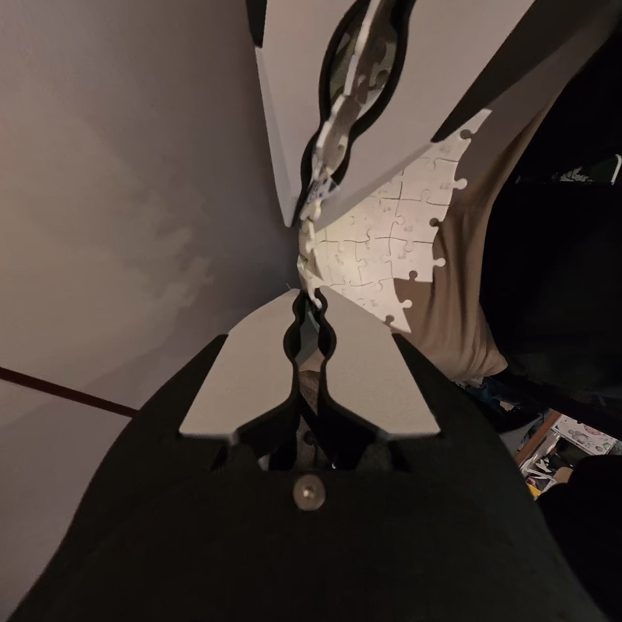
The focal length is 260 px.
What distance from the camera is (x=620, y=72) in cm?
20.5

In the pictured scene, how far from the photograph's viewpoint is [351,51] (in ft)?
0.276

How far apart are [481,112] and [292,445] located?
10.49 inches

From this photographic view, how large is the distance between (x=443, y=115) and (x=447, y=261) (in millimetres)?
255

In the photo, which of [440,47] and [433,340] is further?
[433,340]

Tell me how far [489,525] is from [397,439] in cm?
2.1

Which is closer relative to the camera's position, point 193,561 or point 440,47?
point 193,561

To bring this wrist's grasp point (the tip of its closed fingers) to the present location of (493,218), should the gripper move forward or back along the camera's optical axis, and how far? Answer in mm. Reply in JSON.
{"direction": "forward", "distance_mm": 130}

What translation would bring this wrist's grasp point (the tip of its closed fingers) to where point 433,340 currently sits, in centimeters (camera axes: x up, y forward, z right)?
(-4.4, 16.1, 14.3)

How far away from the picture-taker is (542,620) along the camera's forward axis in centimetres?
3.6

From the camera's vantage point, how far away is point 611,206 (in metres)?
0.196

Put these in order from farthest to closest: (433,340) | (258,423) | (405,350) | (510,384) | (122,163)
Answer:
(510,384), (433,340), (122,163), (405,350), (258,423)

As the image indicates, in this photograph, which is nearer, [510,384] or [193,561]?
[193,561]

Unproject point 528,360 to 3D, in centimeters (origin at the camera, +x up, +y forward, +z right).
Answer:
(-6.0, 31.5, 26.3)

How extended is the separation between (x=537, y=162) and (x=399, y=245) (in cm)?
18.3

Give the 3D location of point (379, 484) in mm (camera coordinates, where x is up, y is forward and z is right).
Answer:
(-33, 50, 13)

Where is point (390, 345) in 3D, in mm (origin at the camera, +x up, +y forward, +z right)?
(-12, 89, 27)

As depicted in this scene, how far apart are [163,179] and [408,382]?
0.429 ft

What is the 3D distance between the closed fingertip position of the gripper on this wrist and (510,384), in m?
0.602

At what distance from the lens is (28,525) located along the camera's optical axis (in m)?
0.165

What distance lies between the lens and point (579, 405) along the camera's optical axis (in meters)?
0.491

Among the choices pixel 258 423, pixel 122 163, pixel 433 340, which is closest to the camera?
pixel 258 423

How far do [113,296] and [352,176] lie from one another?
12.4 centimetres

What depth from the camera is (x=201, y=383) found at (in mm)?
75

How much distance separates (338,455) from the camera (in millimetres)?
213

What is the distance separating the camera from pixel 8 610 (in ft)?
0.605

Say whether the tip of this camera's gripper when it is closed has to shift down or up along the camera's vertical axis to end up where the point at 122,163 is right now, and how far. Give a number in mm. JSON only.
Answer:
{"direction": "up", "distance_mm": 51}
